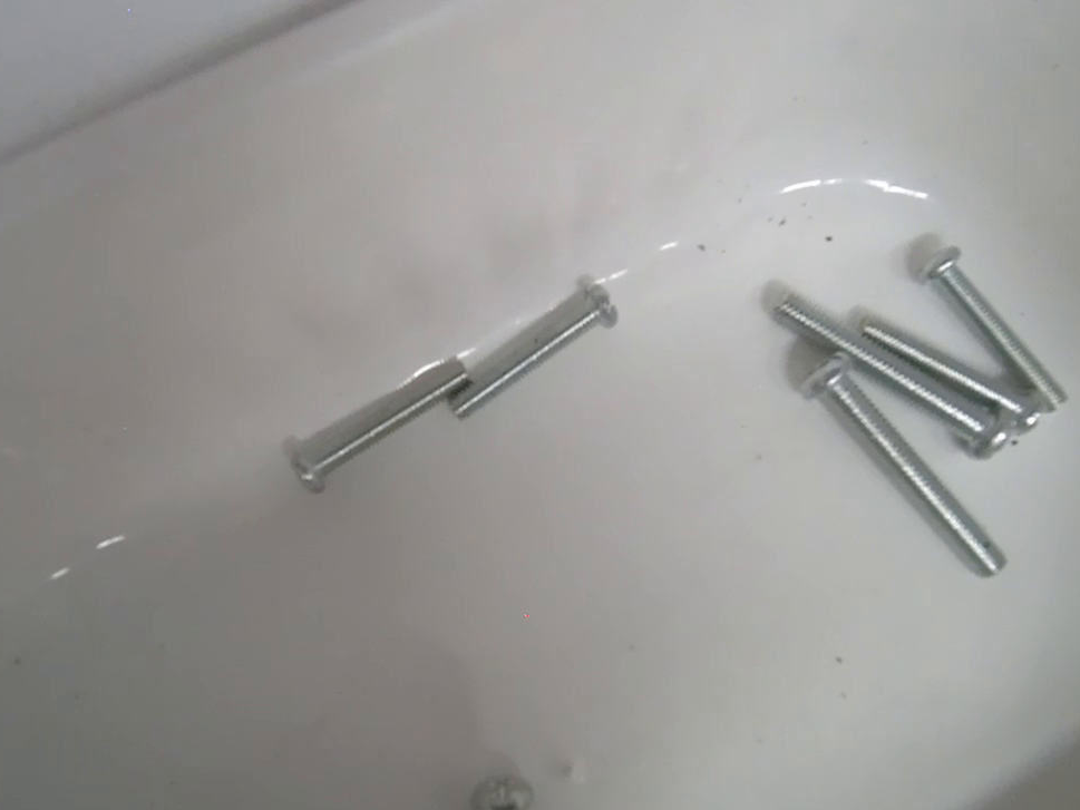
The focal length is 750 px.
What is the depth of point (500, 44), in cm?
9.3
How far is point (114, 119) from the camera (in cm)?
14.3
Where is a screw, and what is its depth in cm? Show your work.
Position in the image: (832, 382)
Edges: (819, 368), (1004, 562)
Size in pixels = sqrt((1004 - 819)**2 + (562 - 368)**2) = 268 px
Physical size ~ 4.4 cm
Depth = focal length * physical size / size in pixels = 750 * 4.4 / 268 = 12.3 cm
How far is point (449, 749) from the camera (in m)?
0.122
